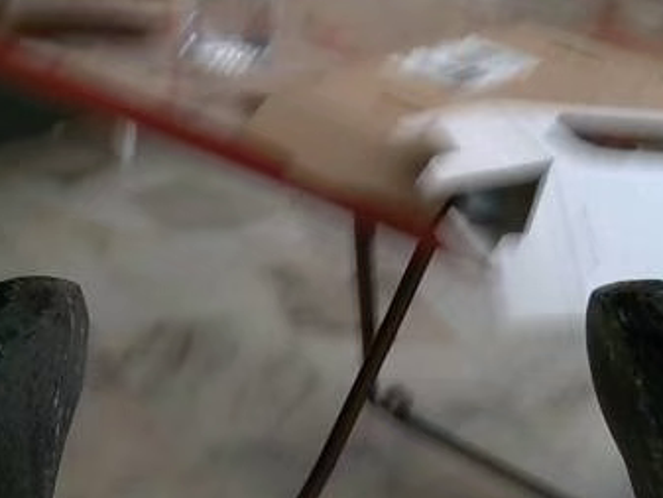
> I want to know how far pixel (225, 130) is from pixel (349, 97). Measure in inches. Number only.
2.5
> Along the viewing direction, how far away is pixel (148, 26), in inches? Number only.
17.7
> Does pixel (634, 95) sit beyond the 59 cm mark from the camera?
nope
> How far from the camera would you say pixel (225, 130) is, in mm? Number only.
349
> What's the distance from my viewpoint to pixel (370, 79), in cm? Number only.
40.2
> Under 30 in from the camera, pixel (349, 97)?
yep
